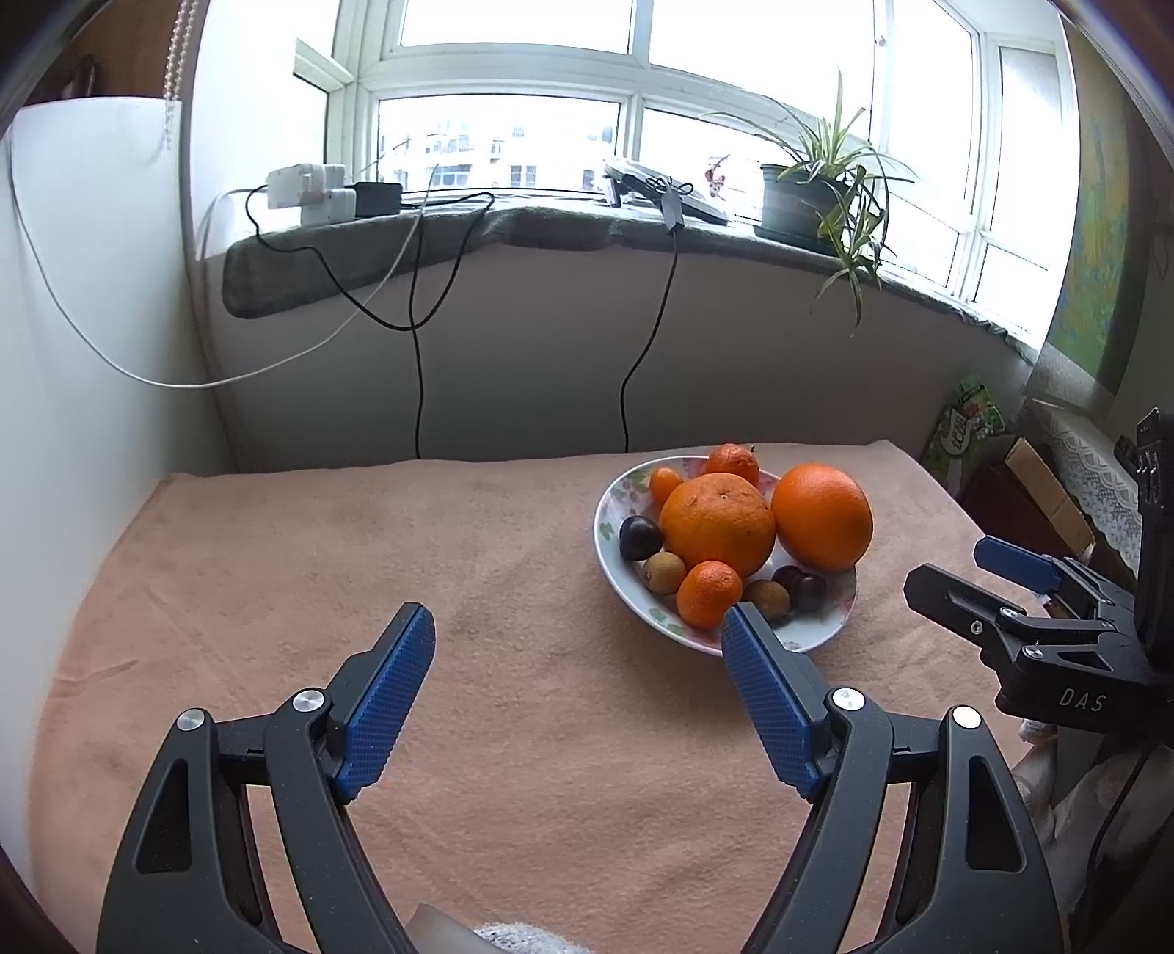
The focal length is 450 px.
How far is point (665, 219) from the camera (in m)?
0.41
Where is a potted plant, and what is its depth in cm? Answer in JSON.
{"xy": [833, 216], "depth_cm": 39.1}
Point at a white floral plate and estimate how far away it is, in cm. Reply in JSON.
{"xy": [625, 498], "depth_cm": 30.4}
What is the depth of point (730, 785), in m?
0.17
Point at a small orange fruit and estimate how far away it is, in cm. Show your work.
Location: (711, 588)
Endpoints: (685, 622), (729, 565)
Size in pixels = √((729 − 685)² + (622 − 565)²) = 72 px
True size ≈ 3.7 cm
Depth = focal length × true size / size in pixels = 450 × 3.7 / 72 = 23.1 cm
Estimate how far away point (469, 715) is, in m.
0.20
